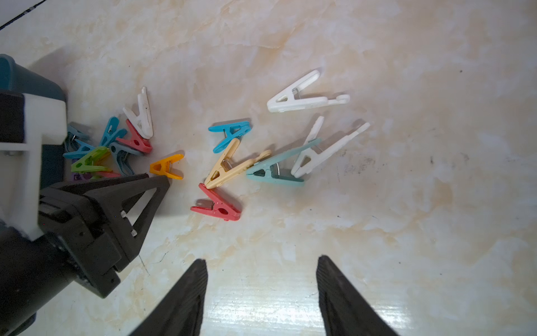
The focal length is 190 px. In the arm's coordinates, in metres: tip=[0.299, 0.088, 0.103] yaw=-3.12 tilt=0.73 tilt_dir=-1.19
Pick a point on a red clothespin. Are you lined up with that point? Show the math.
Red clothespin: at (222, 210)
Spot straight below the gripper: (294, 240)
Offset right in the picture ≈ -0.075 m
Offset up in the picture ≈ 0.027 m
Picture right, in the arm's axes = (cos(yaw), sin(yaw)) = (cos(-3.12), sin(-3.12)) = (-1.000, -0.022)
Picture up, in the arm's axes = (-sin(yaw), cos(yaw)) = (0.022, -1.000)
Move = offset right * picture right + offset up * picture up = -0.075 * (-1.000, -0.022) + 0.027 * (0.022, -1.000) = (0.076, -0.025) m
Target = tip + move = (0.299, 0.088) + (0.076, -0.025) = (0.375, 0.063) m
Length of the move = sqrt(0.076^2 + (-0.025)^2) = 0.080 m
Lined up (within 0.02 m)? 0.080 >= 0.02, so no
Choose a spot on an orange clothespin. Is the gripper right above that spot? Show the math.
Orange clothespin: at (159, 167)
Spot straight below the gripper: (294, 240)
Offset right in the picture ≈ -0.169 m
Offset up in the picture ≈ 0.077 m
Picture right, in the arm's axes = (cos(yaw), sin(yaw)) = (cos(-3.12), sin(-3.12)) = (-1.000, -0.022)
Picture up, in the arm's axes = (-sin(yaw), cos(yaw)) = (0.022, -1.000)
Move = offset right * picture right + offset up * picture up = -0.169 * (-1.000, -0.022) + 0.077 * (0.022, -1.000) = (0.171, -0.073) m
Target = tip + move = (0.299, 0.088) + (0.171, -0.073) = (0.470, 0.015) m
Length of the move = sqrt(0.171^2 + (-0.073)^2) = 0.186 m
Lined up (within 0.02 m)? 0.186 >= 0.02, so no
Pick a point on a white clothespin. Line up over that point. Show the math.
White clothespin: at (282, 103)
Spot straight below the gripper: (294, 240)
Offset right in the picture ≈ -0.006 m
Offset up in the picture ≈ 0.131 m
Picture right, in the arm's axes = (cos(yaw), sin(yaw)) = (cos(-3.12), sin(-3.12)) = (-1.000, -0.022)
Picture up, in the arm's axes = (-sin(yaw), cos(yaw)) = (0.022, -1.000)
Move = offset right * picture right + offset up * picture up = -0.006 * (-1.000, -0.022) + 0.131 * (0.022, -1.000) = (0.009, -0.131) m
Target = tip + move = (0.299, 0.088) + (0.009, -0.131) = (0.308, -0.043) m
Length of the move = sqrt(0.009^2 + (-0.131)^2) = 0.131 m
Already lined up (within 0.02 m)? 0.131 >= 0.02, so no
